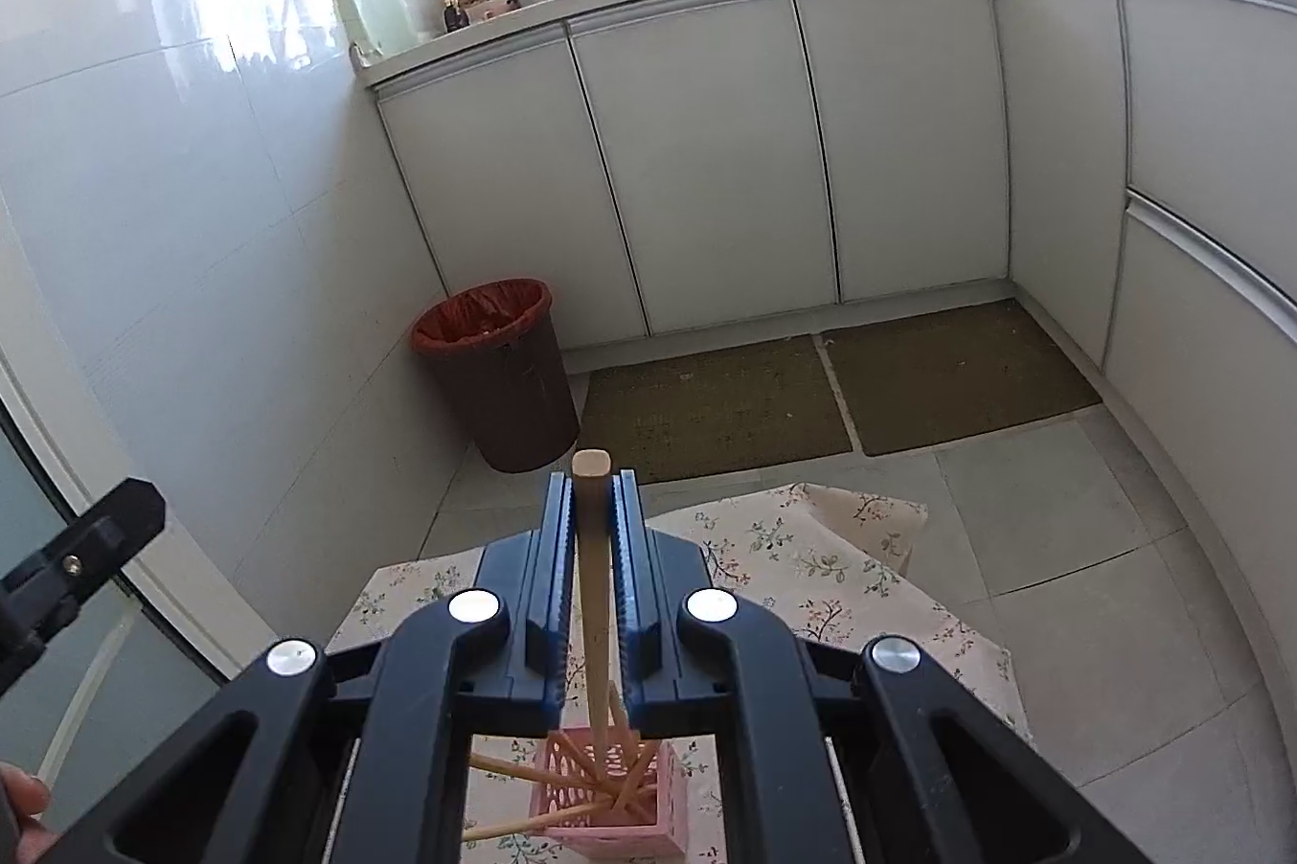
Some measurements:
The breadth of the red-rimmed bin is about 22.1 centimeters.
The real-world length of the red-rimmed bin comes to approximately 36.8 centimeters.
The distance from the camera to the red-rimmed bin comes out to 94.6 centimeters.
